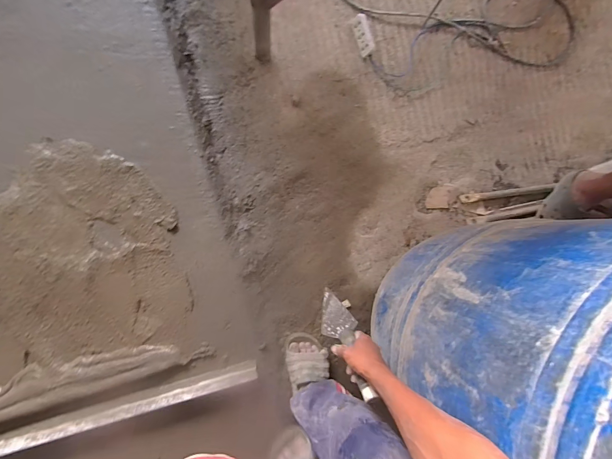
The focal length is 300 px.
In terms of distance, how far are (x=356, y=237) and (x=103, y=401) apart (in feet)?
2.55

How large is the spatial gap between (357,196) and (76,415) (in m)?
0.91

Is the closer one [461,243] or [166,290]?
[461,243]

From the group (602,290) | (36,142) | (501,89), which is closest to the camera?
(602,290)

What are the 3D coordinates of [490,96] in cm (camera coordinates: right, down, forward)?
(59.3, -43.0, 97.9)

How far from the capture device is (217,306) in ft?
2.60

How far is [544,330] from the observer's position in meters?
0.34

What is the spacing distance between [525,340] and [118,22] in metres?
1.06

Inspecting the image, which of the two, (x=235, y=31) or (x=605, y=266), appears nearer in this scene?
(x=605, y=266)

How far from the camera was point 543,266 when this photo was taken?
1.310 ft

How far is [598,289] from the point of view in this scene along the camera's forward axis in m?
0.32

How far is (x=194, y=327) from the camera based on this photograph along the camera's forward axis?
0.78 meters

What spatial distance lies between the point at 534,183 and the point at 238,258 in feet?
3.15

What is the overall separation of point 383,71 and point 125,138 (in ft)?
2.48

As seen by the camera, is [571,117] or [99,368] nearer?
[99,368]

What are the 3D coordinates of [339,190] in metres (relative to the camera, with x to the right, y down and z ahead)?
(0.098, -0.113, 0.893)

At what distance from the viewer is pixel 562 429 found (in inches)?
10.93

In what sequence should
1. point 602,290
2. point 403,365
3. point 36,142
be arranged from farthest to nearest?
1. point 36,142
2. point 403,365
3. point 602,290

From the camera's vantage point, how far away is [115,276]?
741 mm

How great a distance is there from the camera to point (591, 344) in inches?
11.30

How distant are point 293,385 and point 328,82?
0.88 meters

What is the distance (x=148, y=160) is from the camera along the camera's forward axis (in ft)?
2.51

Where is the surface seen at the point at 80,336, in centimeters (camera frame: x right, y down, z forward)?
(-55.4, 26.4, 74.5)
